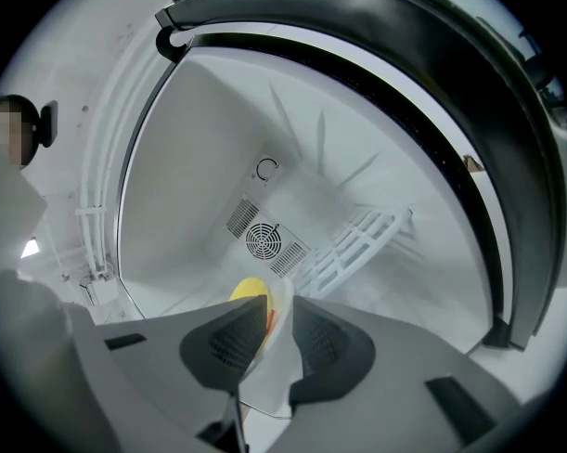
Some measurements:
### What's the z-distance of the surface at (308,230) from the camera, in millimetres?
Estimated at 273 millimetres.

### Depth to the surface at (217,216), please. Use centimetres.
Looks like 31.1 centimetres.

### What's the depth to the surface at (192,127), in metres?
Its depth is about 0.128 metres.

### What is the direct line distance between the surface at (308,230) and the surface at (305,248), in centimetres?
Looks like 3.7 centimetres.

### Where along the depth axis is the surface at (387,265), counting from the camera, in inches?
That's 9.6 inches.

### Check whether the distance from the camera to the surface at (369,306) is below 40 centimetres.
Yes.

